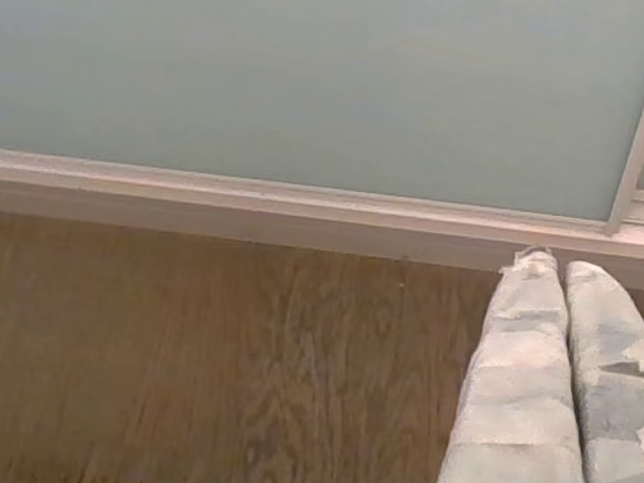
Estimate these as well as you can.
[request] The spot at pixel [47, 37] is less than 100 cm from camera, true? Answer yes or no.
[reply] yes
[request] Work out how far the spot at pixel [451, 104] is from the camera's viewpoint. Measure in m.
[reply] 0.627
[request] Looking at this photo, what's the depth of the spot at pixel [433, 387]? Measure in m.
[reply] 0.737
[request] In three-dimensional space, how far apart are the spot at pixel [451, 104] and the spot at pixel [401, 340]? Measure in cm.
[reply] 24.3
